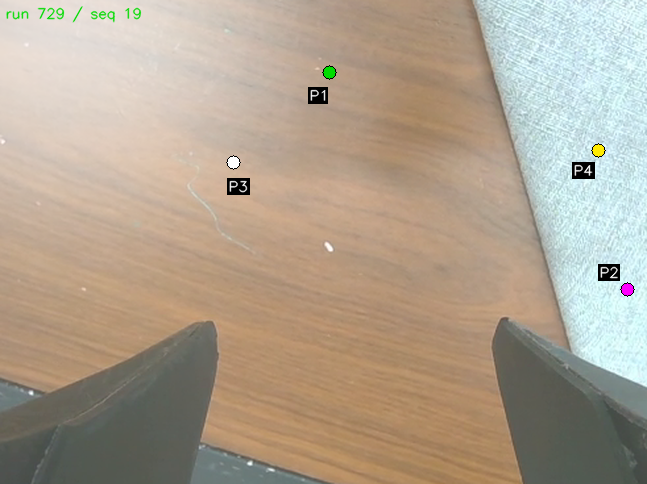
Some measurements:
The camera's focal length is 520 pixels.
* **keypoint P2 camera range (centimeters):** 22.2
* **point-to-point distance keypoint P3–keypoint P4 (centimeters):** 14.8
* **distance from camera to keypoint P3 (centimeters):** 22.6
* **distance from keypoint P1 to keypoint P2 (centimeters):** 16.1
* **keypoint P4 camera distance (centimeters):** 19.5
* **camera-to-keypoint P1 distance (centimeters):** 20.2
